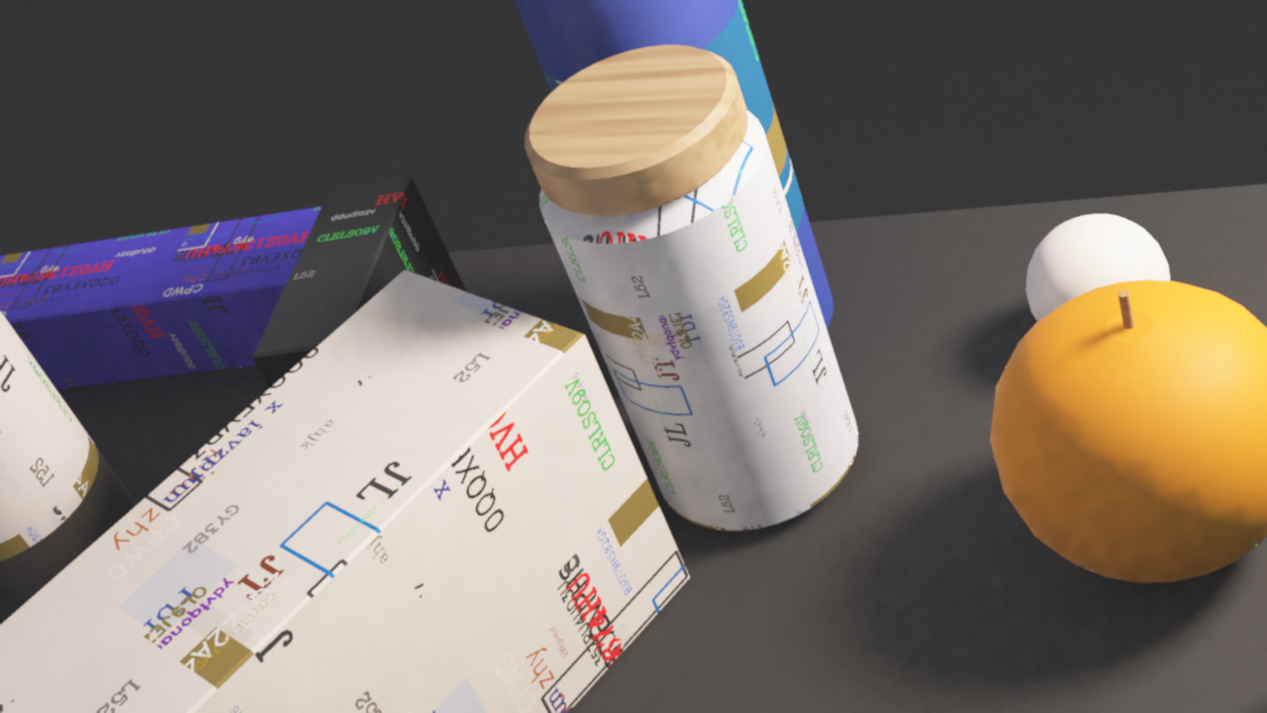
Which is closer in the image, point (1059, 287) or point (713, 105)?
point (713, 105)

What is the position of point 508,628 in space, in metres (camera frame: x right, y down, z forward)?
(-0.032, 0.069, 0.433)

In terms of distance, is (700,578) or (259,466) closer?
(259,466)

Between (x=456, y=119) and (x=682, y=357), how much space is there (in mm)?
1711

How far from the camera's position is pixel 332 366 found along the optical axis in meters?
0.447

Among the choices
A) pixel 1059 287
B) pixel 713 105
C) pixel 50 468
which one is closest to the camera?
pixel 713 105

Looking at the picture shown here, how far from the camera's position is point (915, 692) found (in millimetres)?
429

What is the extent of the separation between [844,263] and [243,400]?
0.722 ft

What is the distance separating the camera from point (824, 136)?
1.835 meters

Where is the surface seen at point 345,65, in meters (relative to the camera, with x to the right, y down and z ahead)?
(-0.389, -0.393, 2.315)

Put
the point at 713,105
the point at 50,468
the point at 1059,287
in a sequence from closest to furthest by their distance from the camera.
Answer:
the point at 713,105 < the point at 1059,287 < the point at 50,468

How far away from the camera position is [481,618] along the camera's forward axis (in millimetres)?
425

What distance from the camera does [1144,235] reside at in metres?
0.481

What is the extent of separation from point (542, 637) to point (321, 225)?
15.6 centimetres

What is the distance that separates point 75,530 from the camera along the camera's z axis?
1.737 ft

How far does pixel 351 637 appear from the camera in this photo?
1.297 feet

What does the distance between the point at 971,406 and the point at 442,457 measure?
172mm

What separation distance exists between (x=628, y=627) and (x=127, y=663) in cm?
13.9

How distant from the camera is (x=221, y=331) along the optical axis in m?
0.619

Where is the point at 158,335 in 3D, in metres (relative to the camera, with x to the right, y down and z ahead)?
(-0.174, -0.008, 0.626)

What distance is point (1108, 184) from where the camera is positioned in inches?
64.05

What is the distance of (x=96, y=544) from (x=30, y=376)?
4.45 inches
